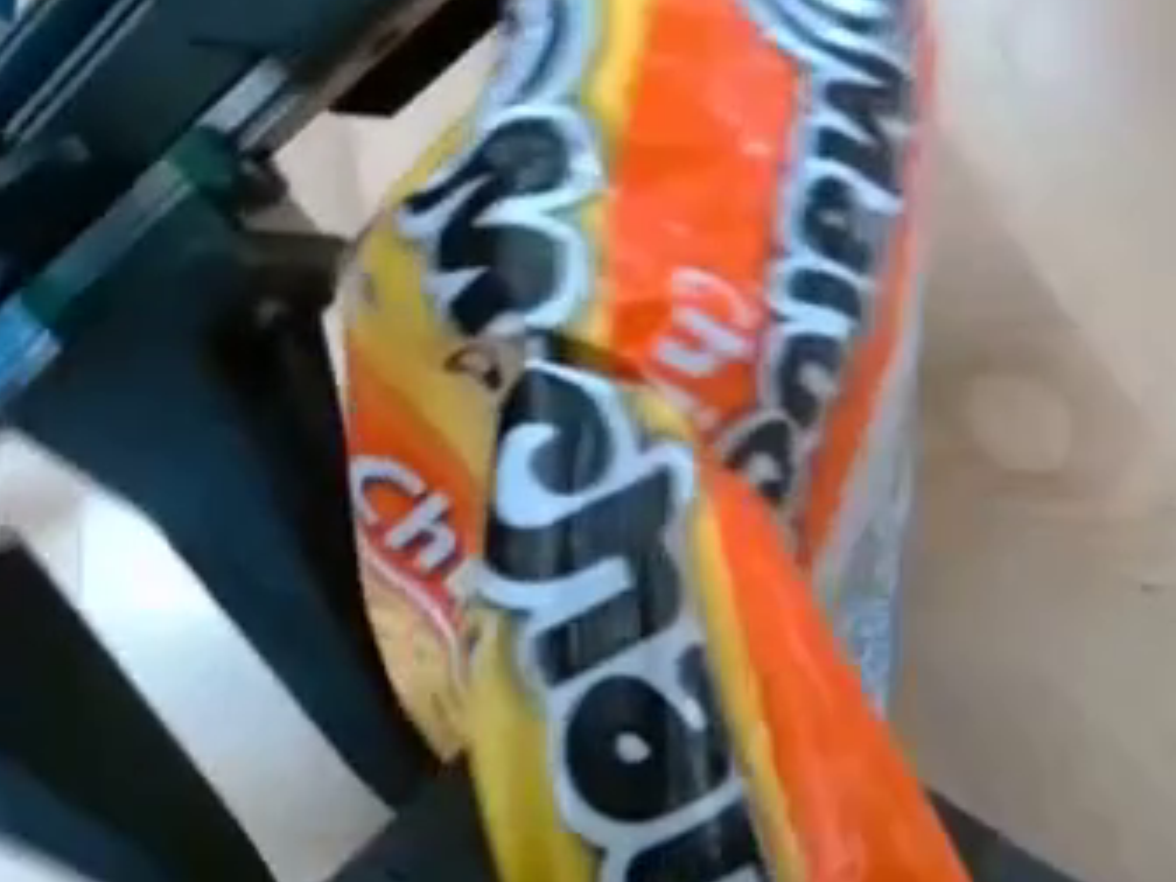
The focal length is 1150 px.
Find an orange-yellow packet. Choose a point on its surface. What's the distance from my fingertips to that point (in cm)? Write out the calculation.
Where the fingertips would meet: at (637, 761), depth ≈ 10.9 cm
Orange-yellow packet: at (659, 215), depth ≈ 7.9 cm
Ahead = object depth - fingertip depth = 7.9 - 10.9 = -3.0 cm
Right of the fingertips ≈ -0.1 cm
Down from the fingertips ≈ -4.3 cm
Straight-line distance = √(ahead² + right² + down²) = √((-3.0)² + (-0.1)² + (-4.3)²) = 5.2 cm
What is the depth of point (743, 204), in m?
0.081
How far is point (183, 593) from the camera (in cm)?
22.3
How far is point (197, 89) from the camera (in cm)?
11.1
